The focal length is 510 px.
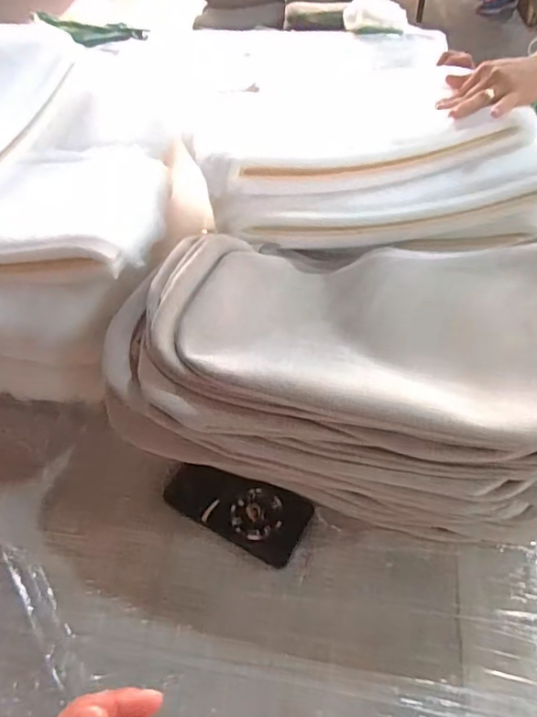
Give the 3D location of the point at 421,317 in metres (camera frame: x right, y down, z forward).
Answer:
(0.165, -0.044, 0.553)

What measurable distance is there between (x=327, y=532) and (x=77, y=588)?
0.274 meters

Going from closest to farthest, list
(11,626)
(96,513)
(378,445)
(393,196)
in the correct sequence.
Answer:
1. (378,445)
2. (11,626)
3. (96,513)
4. (393,196)

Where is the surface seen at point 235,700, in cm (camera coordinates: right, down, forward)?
(-3.0, 31.8, 47.8)

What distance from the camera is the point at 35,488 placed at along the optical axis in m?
0.624

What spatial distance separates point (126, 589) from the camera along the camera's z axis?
21.47 inches

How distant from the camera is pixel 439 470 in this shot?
0.462 meters

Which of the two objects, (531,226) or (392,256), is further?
(531,226)

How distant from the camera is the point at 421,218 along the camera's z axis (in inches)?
27.68

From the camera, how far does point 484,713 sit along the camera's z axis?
0.463 m

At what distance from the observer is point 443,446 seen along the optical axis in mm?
446

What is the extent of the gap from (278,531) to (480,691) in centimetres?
23.7

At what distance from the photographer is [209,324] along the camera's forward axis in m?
0.521

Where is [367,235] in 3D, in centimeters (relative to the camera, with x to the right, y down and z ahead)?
(13.3, -16.4, 68.6)

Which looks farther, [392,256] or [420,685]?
[392,256]

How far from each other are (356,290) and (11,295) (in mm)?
386

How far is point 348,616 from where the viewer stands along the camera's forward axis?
0.514 m

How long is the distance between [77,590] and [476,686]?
403mm

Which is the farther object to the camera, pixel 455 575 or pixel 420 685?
pixel 455 575

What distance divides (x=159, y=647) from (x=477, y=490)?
0.342 metres

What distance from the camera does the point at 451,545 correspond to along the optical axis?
1.802ft

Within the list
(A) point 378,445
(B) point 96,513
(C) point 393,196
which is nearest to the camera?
(A) point 378,445

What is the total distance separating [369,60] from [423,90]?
22.5 centimetres
